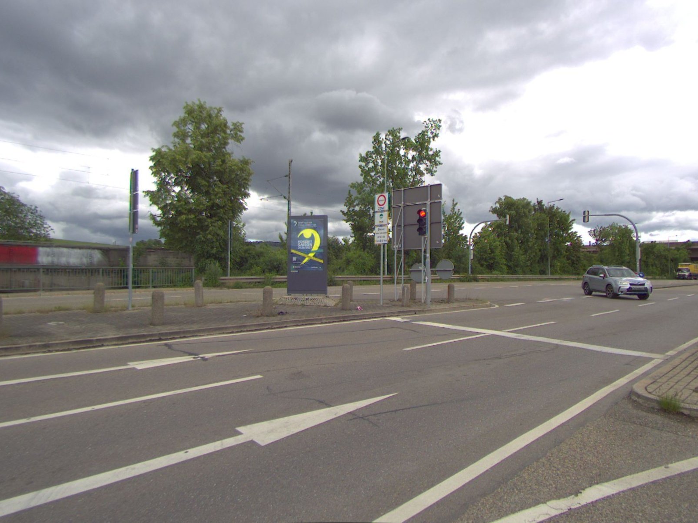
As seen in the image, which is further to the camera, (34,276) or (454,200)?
(454,200)

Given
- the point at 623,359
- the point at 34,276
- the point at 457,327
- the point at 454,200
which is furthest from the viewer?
the point at 454,200

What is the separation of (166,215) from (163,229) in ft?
3.43

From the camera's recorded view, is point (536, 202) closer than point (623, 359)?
No

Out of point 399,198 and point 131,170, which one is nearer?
point 131,170

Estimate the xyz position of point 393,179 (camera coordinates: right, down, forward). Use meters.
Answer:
(3.82, -6.83, 37.26)

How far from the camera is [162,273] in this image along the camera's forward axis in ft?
72.5

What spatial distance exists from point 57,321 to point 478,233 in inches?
1895

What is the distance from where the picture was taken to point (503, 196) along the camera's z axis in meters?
53.3

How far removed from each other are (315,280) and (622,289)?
17432 millimetres

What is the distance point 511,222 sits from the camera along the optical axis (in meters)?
54.6

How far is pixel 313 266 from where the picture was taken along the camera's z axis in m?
14.8

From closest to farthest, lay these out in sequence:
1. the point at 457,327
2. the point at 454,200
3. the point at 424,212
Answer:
1. the point at 457,327
2. the point at 424,212
3. the point at 454,200

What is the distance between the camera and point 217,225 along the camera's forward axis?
25.2m

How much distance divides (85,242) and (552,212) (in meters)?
60.6

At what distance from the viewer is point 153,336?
813cm

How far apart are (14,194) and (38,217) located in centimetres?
506

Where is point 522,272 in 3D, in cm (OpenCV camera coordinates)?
(2215, 136, 5518)

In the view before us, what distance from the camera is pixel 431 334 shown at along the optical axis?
9.08m

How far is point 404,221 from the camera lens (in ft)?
56.4

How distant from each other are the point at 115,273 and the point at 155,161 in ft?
25.6

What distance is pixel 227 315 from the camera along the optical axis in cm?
1043

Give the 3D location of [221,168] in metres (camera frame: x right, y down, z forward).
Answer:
(-7.49, -5.25, 25.26)
